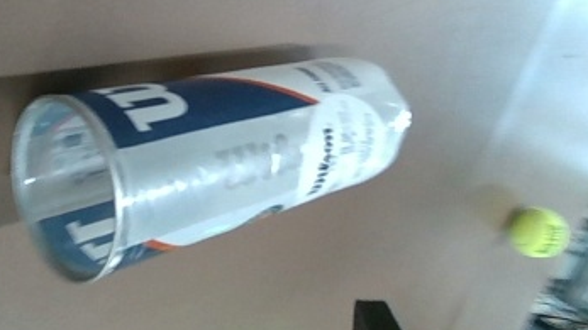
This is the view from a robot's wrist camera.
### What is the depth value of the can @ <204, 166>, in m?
About 0.268 m

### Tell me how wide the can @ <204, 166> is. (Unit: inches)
About 2.7 in

